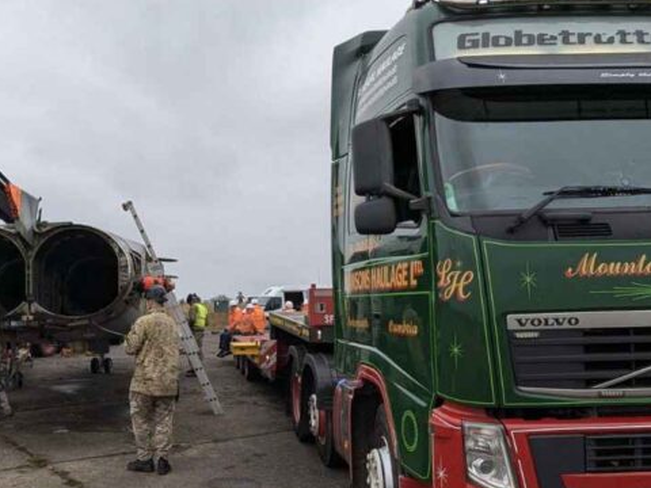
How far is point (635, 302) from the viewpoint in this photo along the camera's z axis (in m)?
3.51

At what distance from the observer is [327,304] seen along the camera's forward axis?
7.22m

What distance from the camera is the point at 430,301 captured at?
378cm

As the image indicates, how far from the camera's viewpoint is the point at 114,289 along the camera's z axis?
10351 millimetres

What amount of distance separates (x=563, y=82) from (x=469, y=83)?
0.48 m

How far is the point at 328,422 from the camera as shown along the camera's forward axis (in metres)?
6.85

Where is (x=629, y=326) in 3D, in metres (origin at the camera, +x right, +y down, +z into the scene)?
(1.32, 0.36, 3.51)

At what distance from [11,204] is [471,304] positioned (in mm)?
8829

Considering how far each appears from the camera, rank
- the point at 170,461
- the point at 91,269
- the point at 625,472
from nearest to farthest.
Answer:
the point at 625,472 → the point at 170,461 → the point at 91,269

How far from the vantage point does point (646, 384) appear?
3.52 m

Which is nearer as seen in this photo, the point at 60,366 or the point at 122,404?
the point at 122,404

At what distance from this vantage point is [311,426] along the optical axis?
25.2 feet

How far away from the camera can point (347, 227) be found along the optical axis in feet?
18.3

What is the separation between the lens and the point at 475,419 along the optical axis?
347cm

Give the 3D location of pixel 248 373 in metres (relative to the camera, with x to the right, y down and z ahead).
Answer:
(-1.46, 2.44, 14.13)

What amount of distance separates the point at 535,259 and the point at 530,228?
0.52 feet

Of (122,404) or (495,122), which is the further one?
(122,404)

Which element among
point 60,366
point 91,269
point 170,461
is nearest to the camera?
point 170,461

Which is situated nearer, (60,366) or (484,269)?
(484,269)

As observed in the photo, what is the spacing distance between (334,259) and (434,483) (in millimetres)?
2652

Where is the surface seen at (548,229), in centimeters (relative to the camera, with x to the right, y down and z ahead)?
(99, -6, 357)

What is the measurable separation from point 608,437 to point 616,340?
0.42 meters

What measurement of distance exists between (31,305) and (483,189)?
655cm
